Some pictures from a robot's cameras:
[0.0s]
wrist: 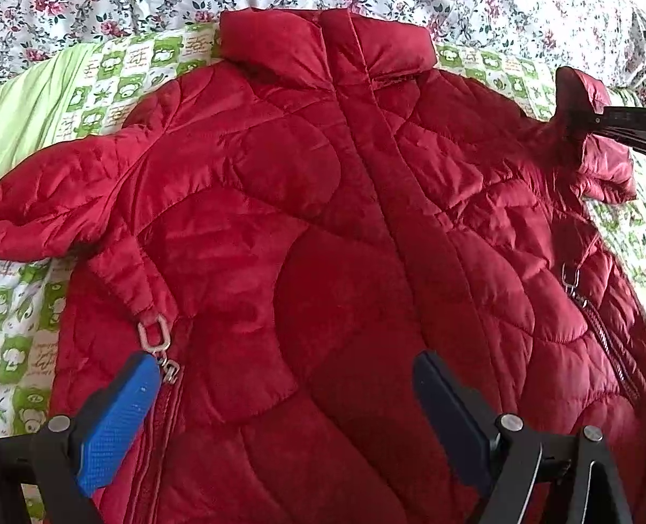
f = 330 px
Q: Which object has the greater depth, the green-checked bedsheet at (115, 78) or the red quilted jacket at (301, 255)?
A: green-checked bedsheet
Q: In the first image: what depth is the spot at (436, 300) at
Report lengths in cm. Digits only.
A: 20.9
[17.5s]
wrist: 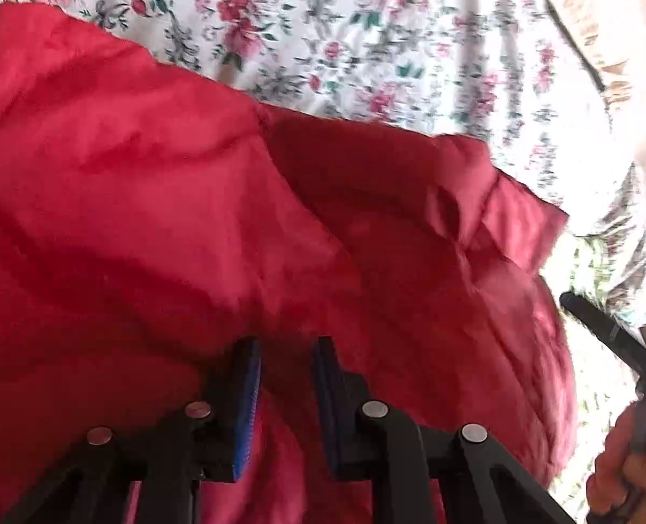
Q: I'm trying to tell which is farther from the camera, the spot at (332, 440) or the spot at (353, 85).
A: spot at (353, 85)
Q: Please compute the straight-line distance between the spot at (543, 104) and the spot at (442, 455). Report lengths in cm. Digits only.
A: 37.8
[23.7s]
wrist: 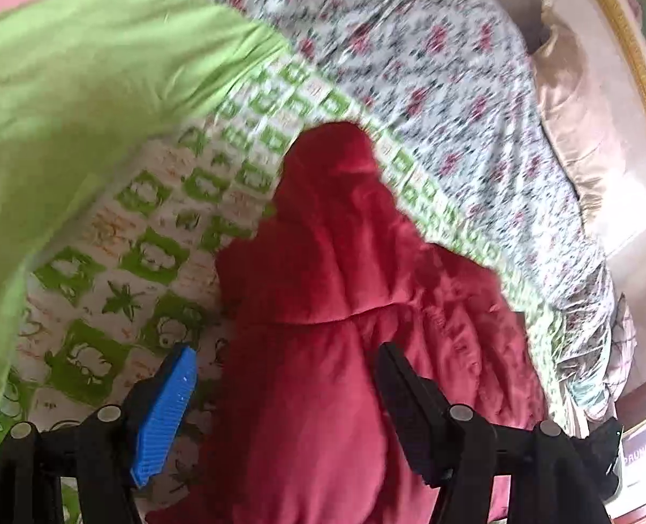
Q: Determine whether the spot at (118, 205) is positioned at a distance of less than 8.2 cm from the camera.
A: No.
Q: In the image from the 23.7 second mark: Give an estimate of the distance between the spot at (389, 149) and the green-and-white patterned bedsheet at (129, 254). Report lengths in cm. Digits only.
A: 46.4
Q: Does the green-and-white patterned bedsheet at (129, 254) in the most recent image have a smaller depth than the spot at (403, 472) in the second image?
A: No.
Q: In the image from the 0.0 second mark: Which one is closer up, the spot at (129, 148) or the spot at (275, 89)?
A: spot at (129, 148)
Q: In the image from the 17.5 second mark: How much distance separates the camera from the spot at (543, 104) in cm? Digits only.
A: 27.9
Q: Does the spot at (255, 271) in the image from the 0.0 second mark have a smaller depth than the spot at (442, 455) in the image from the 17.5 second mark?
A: No.
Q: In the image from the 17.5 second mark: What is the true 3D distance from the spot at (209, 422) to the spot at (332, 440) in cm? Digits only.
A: 3.2
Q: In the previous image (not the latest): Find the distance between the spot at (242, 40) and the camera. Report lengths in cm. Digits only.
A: 19.0
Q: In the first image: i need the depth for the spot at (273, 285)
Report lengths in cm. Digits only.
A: 20.3
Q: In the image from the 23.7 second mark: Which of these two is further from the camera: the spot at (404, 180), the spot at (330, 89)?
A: spot at (404, 180)
